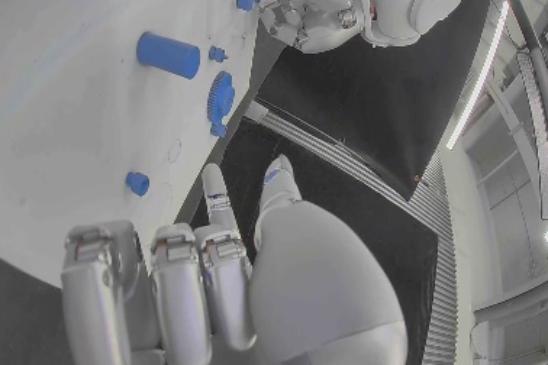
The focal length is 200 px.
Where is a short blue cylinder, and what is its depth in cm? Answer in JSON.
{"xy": [181, 58], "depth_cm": 8.9}
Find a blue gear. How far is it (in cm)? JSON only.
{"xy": [221, 100], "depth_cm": 24.5}
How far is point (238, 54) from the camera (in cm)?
27.8
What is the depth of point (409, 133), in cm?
93.0
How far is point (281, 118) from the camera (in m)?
1.17
